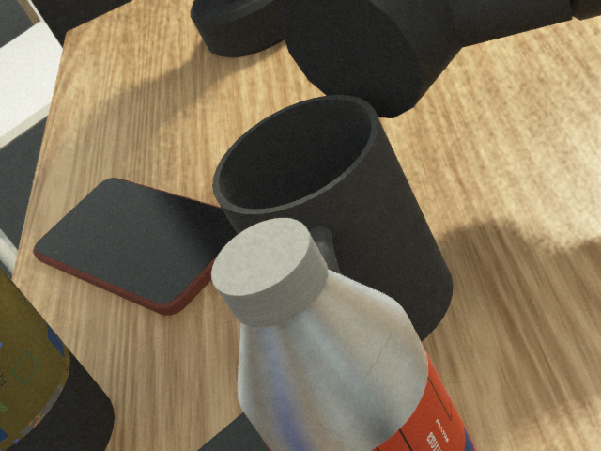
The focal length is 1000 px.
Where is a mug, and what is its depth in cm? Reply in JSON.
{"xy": [345, 209], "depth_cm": 38.5}
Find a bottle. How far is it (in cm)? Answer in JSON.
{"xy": [328, 353], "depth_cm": 27.5}
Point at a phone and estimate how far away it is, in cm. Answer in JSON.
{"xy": [139, 243], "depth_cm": 57.0}
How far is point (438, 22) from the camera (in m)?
0.400
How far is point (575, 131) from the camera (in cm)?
49.4
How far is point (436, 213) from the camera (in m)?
0.492
